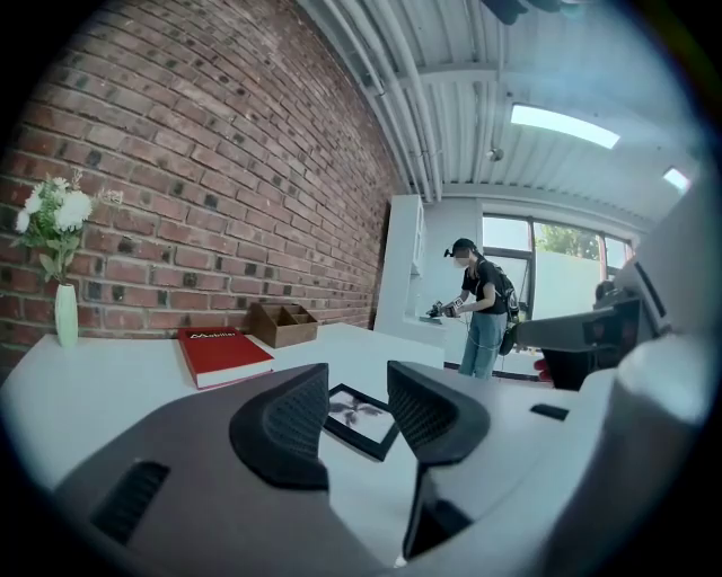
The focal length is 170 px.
1. Let me know whether point [363, 185] is farther from the camera than 200 cm.
Nope
2. What distance separates point [494, 215] from the camera? Use a full sentence.
Point [494, 215] is at a depth of 231.5 cm.
3. What depth does the camera see point [366, 232] at? Use a full sentence.
Measured from the camera, point [366, 232] is 124.9 cm away.
4. Judging from the image, how far is point [335, 201] from point [363, 185]? Use a full sentence.
From point [335, 201] to point [363, 185] it is 39.2 cm.
5. Please report the distance between the lens and point [335, 201]. Use a full sentence.
From the lens, point [335, 201] is about 87.8 cm away.
6. between point [411, 231] and point [231, 304] which is further from camera
Use a full sentence.
Between point [411, 231] and point [231, 304], the greater distance from the camera belongs to point [411, 231].
7. What's the distance between point [411, 231] and point [343, 205]? Tell me briefly.
Straight-line distance, point [411, 231] to point [343, 205]: 71.7 cm.
8. What is the depth value of point [343, 205]? Use a full sentence.
Point [343, 205] appears at a camera distance of 95.0 cm.
